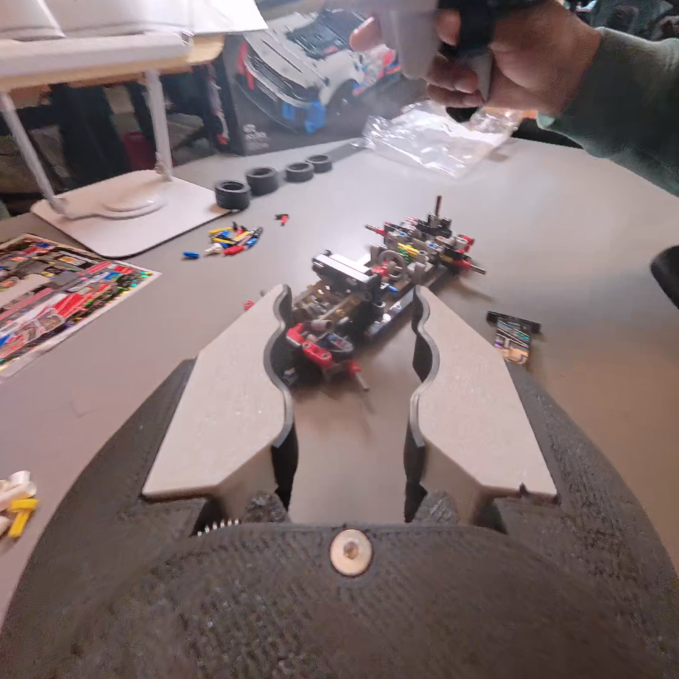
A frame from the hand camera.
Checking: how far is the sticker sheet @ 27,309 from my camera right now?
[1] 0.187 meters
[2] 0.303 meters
2
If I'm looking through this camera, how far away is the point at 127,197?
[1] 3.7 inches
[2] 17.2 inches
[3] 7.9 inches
2
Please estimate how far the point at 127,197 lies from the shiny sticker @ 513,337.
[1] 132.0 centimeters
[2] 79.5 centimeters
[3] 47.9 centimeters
3
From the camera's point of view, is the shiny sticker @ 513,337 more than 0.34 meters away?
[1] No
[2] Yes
1
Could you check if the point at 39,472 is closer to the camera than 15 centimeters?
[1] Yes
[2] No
2
